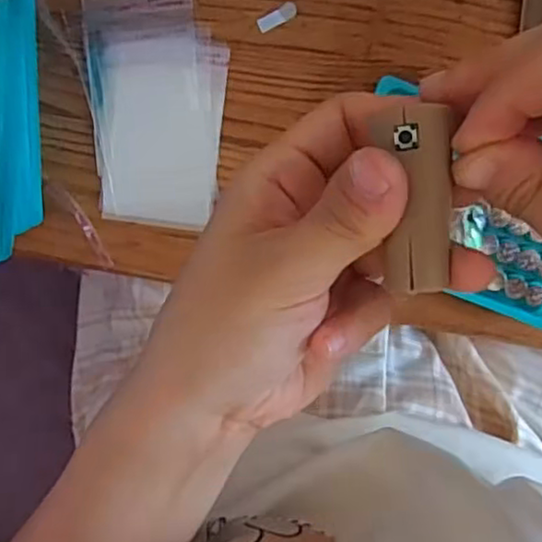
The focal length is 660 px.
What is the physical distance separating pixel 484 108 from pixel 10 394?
0.426 metres

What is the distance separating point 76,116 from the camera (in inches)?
14.12

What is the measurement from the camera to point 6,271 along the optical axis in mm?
466

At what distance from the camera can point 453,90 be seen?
17.7 centimetres

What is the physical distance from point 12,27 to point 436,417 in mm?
289

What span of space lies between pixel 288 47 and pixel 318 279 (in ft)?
0.683

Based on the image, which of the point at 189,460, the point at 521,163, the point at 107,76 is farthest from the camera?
the point at 107,76

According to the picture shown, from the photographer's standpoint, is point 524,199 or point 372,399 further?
point 372,399

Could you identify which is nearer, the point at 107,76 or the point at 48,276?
the point at 107,76

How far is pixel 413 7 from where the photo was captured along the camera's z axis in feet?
1.120

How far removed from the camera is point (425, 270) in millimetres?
177

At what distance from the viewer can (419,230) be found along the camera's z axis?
0.578 ft

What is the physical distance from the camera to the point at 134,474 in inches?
8.73

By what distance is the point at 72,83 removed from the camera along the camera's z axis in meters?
0.355

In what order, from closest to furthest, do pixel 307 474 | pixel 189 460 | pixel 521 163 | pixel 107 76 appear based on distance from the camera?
pixel 521 163, pixel 189 460, pixel 307 474, pixel 107 76

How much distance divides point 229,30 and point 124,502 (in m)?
0.239

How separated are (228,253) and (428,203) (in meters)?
0.057

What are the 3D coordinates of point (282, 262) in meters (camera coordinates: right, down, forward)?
(0.003, -0.002, 0.179)

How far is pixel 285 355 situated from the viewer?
0.188m

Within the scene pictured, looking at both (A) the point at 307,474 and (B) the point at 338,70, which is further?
(B) the point at 338,70

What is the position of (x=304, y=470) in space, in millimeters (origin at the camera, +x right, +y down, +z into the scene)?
(16, 93, 312)

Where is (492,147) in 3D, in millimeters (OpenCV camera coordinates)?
(56, -31, 167)
